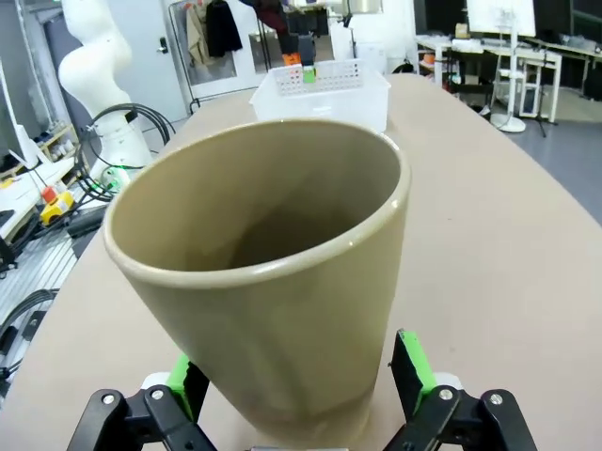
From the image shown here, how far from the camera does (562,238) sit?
0.865 feet

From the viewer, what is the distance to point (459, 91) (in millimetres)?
2343

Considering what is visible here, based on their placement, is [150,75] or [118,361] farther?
[150,75]

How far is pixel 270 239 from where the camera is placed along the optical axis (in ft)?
0.475

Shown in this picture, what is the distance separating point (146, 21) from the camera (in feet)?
9.906

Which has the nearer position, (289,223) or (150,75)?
(289,223)

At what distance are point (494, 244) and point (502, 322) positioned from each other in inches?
3.49

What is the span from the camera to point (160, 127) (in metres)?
0.753

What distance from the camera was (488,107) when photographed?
7.969 feet

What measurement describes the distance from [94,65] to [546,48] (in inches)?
174.12

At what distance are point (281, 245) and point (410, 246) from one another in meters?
0.178

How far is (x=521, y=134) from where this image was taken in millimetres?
2375

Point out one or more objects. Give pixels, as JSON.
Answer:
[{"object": "cup", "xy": [273, 282]}]

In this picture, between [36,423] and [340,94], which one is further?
[340,94]

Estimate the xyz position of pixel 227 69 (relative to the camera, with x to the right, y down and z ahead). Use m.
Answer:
(-0.878, -1.976, 3.646)

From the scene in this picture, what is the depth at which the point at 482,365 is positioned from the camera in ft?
0.624

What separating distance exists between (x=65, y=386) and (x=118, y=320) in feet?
0.258

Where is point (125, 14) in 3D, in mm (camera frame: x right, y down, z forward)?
(-2010, -2548, 2943)
